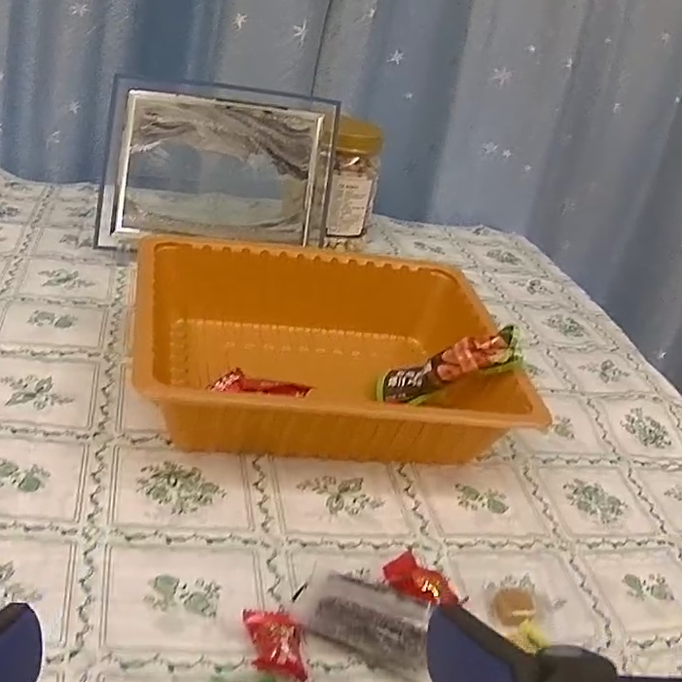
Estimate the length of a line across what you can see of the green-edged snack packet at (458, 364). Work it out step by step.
True size ≈ 11.2 cm
Edges: (376, 394), (518, 343)
Apparent size = √((518 − 376)² + (394 − 343)²) = 151 px
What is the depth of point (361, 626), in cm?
34.9
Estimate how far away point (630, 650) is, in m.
0.374
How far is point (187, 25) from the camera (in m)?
0.810
